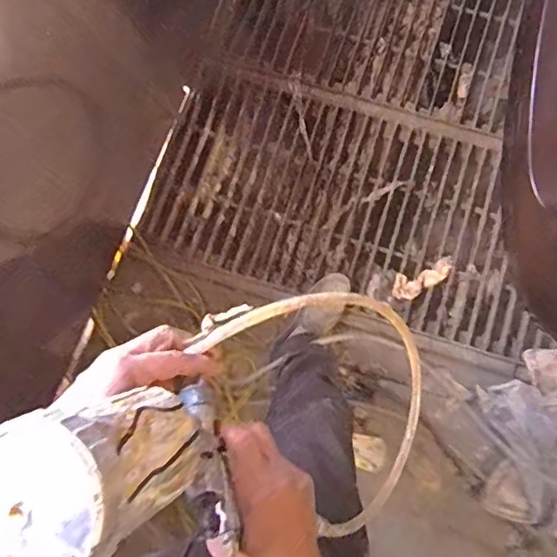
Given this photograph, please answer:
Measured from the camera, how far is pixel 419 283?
1313mm

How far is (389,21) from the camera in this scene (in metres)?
1.417

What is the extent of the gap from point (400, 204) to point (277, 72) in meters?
0.511

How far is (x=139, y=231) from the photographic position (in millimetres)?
1473

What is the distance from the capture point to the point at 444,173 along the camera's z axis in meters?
1.326

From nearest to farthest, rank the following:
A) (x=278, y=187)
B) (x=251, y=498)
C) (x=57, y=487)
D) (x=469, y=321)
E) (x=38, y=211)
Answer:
1. (x=57, y=487)
2. (x=251, y=498)
3. (x=38, y=211)
4. (x=469, y=321)
5. (x=278, y=187)

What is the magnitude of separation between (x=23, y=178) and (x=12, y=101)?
5.90 inches

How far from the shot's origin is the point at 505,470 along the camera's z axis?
124.8cm

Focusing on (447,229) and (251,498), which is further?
(447,229)

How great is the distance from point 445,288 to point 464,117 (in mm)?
468

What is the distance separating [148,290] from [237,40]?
2.410ft

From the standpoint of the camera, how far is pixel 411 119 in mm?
1359

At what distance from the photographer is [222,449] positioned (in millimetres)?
509

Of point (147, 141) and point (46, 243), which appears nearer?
point (46, 243)

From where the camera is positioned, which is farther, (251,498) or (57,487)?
(251,498)

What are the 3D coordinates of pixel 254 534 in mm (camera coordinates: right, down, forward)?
(-15, 213, 484)

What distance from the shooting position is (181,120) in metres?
1.487

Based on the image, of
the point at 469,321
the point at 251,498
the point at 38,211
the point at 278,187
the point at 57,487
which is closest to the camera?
the point at 57,487

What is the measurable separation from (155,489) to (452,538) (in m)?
1.137

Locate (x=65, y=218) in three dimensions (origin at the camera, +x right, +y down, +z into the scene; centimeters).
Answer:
(-45.9, -14.3, 125.7)

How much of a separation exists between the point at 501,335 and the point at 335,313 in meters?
0.424

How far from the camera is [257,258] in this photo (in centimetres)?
141.5

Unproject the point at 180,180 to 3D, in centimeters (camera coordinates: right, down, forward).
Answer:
(-25.3, -27.2, 146.7)
